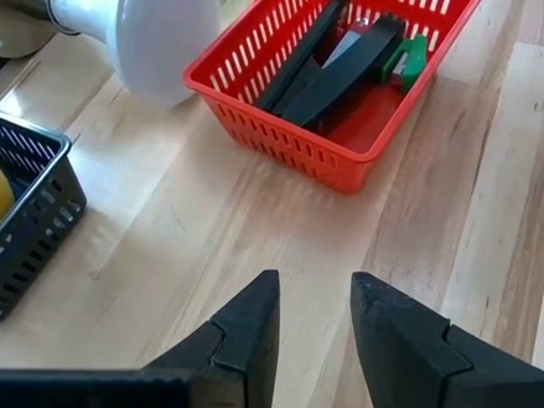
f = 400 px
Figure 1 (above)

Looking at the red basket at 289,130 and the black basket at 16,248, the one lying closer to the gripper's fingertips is the red basket.
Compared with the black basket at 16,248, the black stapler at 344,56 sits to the right in the photo.
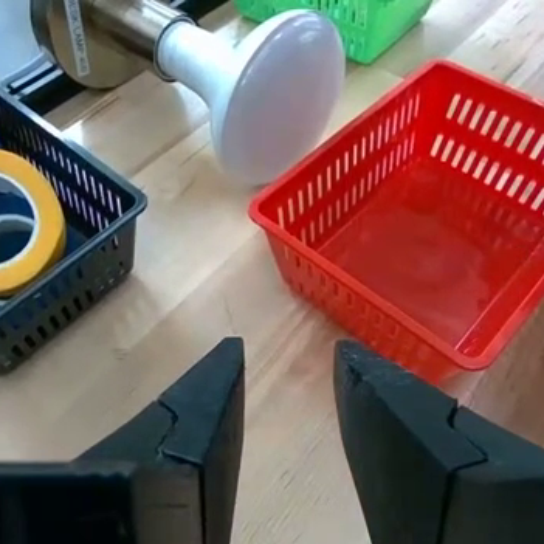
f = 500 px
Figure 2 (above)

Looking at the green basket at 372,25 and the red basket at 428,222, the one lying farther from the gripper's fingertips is the green basket.
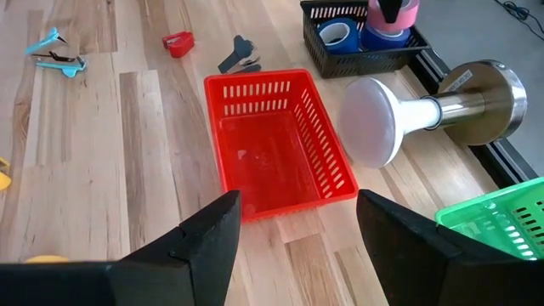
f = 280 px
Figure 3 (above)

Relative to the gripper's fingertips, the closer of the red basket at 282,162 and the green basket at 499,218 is the red basket.
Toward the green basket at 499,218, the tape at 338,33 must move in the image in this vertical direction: down.
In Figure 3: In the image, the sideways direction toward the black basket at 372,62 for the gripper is right.
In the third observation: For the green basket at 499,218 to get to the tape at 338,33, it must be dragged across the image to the left.
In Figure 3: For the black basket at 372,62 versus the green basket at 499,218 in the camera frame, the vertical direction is up.
